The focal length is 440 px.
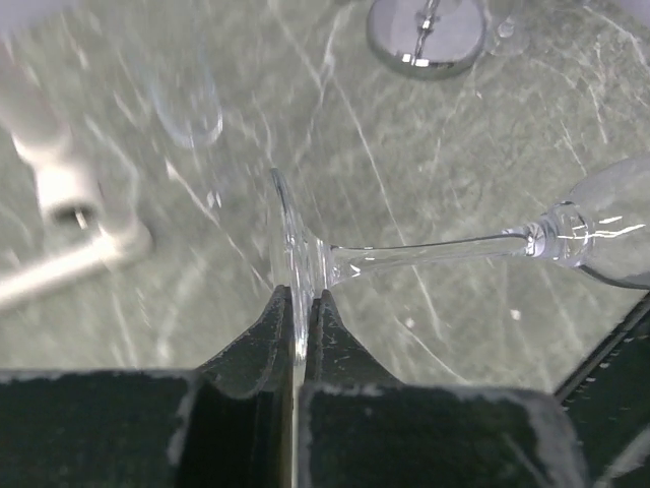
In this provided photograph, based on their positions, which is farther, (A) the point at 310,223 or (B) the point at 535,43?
(B) the point at 535,43

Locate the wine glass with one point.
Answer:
(427,249)

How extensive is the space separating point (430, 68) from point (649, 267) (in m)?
0.414

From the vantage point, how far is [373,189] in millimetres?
474

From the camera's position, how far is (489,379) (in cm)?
40.8

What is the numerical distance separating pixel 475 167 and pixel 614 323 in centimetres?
21.2

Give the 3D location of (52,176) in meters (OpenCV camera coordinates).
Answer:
(-0.171, -0.043, 0.275)

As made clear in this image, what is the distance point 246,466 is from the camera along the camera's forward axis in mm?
55

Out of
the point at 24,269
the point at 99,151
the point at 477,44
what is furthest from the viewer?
the point at 477,44

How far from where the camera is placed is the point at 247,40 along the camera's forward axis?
542mm

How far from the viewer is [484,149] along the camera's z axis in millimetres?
496

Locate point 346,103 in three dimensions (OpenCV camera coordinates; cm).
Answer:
(2.6, -16.4, 51.3)

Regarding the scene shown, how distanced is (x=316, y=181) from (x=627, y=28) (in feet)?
1.540

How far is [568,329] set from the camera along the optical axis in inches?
16.79

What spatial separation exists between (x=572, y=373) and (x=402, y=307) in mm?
171

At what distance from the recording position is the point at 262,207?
1.516 ft

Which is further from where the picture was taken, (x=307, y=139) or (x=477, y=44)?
(x=477, y=44)

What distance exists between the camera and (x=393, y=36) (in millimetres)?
528
